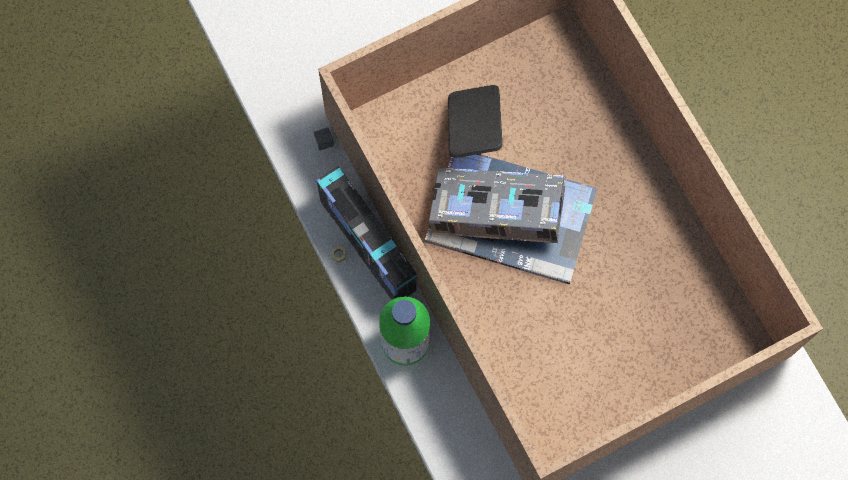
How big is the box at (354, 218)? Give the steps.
True size: about 19.5 cm
Endpoints: (323, 175), (409, 294)
Apparent size = sqrt((409 - 323)^2 + (294 - 175)^2) = 147 px
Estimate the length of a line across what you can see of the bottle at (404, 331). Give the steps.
True size: about 6.2 cm
Endpoints: (380, 331), (429, 331)
Apparent size = 429 - 380 = 49 px
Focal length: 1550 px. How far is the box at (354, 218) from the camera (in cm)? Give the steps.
Distance from the camera = focal length * true size / apparent size = 1550 * 19.5 / 147 = 205.6 cm
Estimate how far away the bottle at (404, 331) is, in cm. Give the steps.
Distance from the camera = focal length * true size / apparent size = 1550 * 6.2 / 49 = 196.1 cm
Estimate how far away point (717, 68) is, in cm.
315.8
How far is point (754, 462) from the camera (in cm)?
204.0
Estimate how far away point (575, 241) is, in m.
2.11
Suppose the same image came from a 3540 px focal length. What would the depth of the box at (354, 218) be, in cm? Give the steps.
Distance from the camera = focal length * true size / apparent size = 3540 * 19.5 / 147 = 469.6 cm
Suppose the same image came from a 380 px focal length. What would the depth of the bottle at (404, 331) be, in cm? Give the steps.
Distance from the camera = focal length * true size / apparent size = 380 * 6.2 / 49 = 48.1 cm
